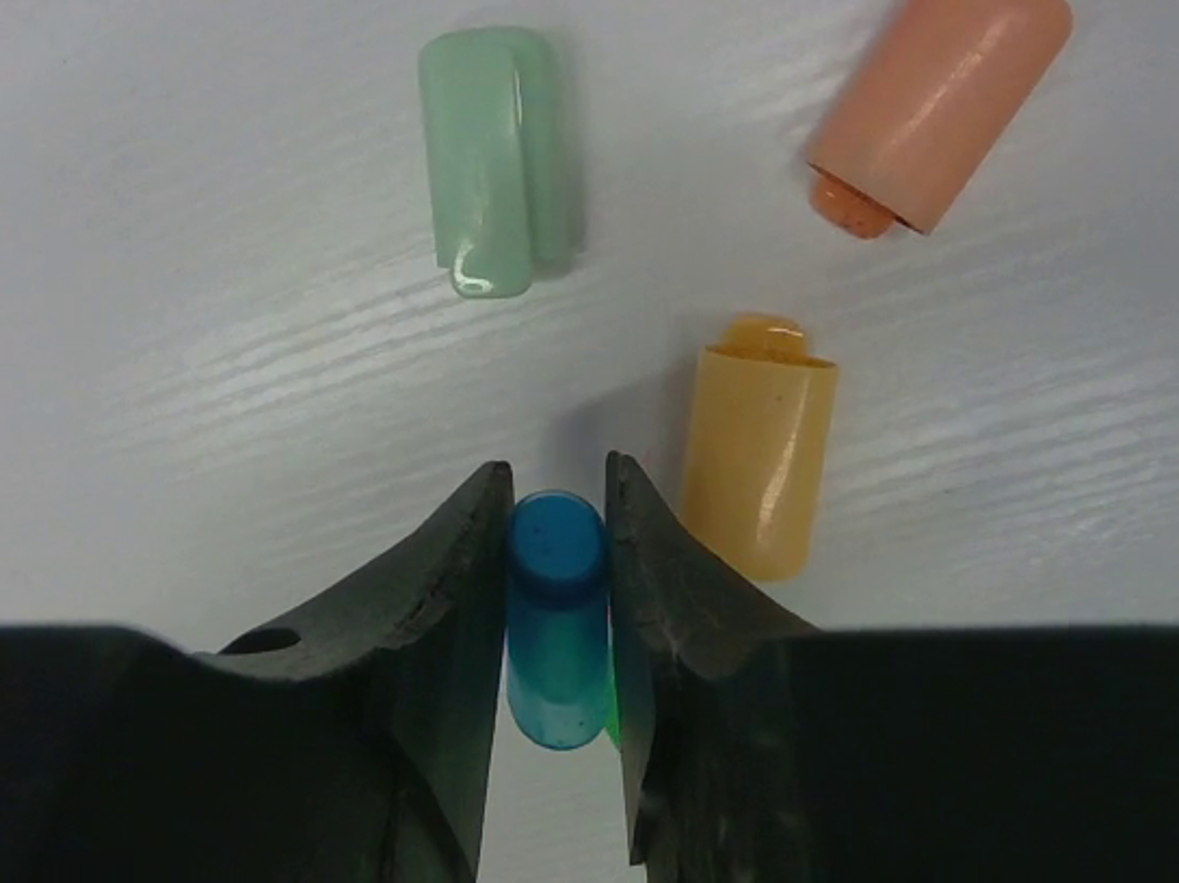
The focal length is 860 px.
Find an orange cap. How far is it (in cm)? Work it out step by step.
Location: (961, 59)
Edges: (871, 54), (994, 140)
Apparent size = sqrt((994 - 871)^2 + (140 - 54)^2) = 150 px
Real size: about 2.3 cm
Distance = focal length * real size / apparent size = 860 * 2.3 / 150 = 13.2 cm
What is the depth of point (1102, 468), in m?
0.154
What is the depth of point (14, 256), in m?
0.174
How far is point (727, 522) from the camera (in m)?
0.149
